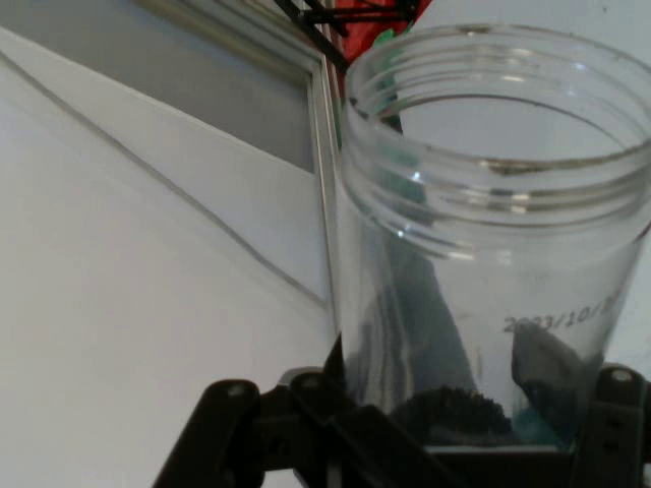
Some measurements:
Depth difference? the spot at pixel column 246, row 135 vs. the spot at pixel column 101, row 384. Give it in millimeters. Answer in a sentence. Behind the spot at pixel column 101, row 384, at a greater camera distance, sits the spot at pixel column 246, row 135, by 381 millimetres.
Any idea how far the spot at pixel column 315, row 350 is from the spot at pixel column 101, row 384, in millimeters? Answer in a sentence. The real-world distance between the spot at pixel column 315, row 350 and the spot at pixel column 101, row 384 is approximately 240 millimetres.
Report the depth value at the spot at pixel column 315, row 350. Give it in millimeters. Answer in a sentence. Looking through the camera, the spot at pixel column 315, row 350 is about 687 millimetres away.
